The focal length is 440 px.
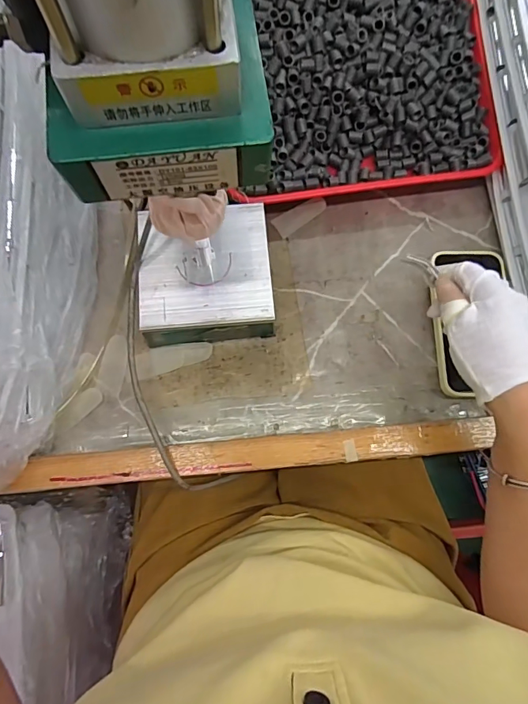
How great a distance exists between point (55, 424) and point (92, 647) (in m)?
0.31

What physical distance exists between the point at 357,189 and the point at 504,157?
0.15 meters

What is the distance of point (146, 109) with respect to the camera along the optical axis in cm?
18.8

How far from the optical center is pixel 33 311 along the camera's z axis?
1.283 feet

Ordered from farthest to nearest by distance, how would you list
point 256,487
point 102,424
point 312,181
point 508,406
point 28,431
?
point 256,487
point 312,181
point 102,424
point 28,431
point 508,406

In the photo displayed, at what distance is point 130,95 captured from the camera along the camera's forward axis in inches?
7.11

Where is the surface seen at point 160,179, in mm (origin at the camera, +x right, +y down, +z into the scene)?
(-50, -83, 211)

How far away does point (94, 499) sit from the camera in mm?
590

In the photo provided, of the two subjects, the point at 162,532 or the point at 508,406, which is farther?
the point at 162,532

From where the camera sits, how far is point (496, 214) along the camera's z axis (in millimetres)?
469

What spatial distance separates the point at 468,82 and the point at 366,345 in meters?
0.30

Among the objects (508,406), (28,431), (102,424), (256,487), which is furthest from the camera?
(256,487)

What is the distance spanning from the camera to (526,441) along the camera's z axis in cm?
30.1

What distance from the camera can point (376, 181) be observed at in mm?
476

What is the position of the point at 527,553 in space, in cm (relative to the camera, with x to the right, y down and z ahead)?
(18.7, 14.3, 31.2)

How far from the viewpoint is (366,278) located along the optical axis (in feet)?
1.51

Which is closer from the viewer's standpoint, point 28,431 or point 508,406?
point 508,406

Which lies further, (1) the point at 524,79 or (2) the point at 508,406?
(1) the point at 524,79

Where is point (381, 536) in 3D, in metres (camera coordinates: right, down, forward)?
(0.115, 0.181, 0.430)

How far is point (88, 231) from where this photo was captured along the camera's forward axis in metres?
0.44

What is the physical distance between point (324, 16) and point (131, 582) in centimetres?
63.2

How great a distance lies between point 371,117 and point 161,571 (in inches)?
20.61

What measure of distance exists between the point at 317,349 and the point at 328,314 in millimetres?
39
